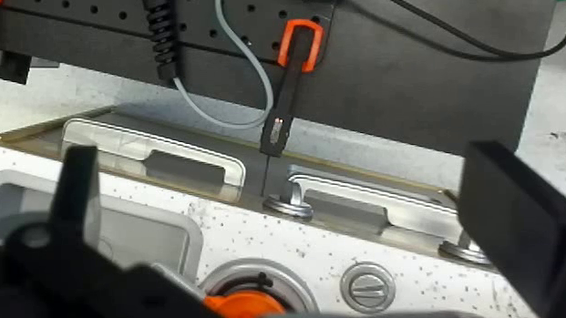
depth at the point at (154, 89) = 126.3 cm.
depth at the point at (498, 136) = 52.9 cm.
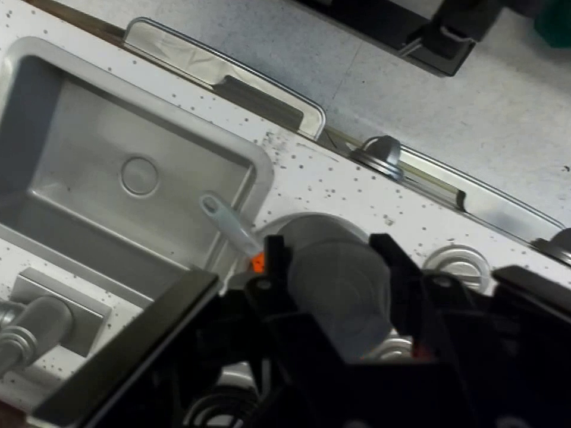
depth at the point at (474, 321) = 10.5 cm.
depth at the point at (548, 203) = 92.5 cm.
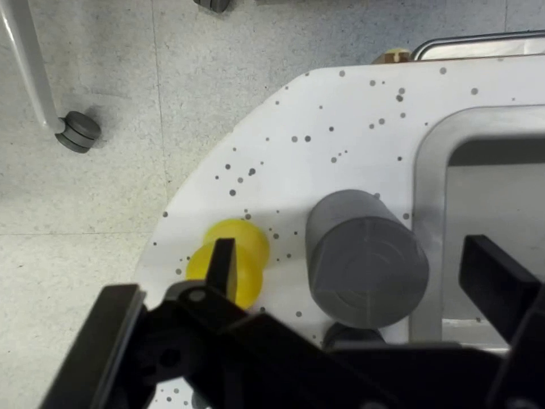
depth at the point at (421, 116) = 19.5 cm.
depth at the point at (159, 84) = 76.3 cm.
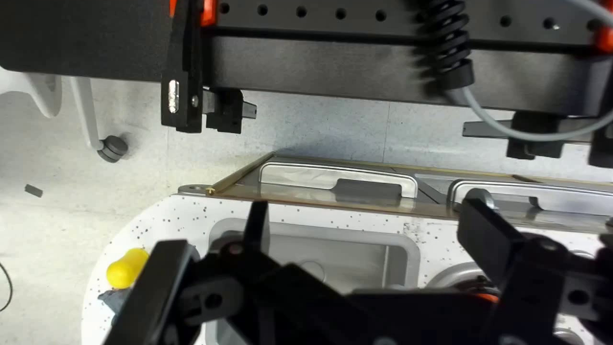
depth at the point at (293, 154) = 97.8 cm.
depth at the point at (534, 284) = 9.1 cm.
